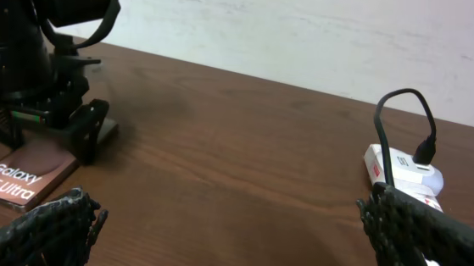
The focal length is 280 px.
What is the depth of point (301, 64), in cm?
57.1
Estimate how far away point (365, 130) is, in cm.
45.9
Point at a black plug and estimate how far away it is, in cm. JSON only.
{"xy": [426, 151], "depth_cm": 30.7}
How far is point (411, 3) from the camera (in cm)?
47.6
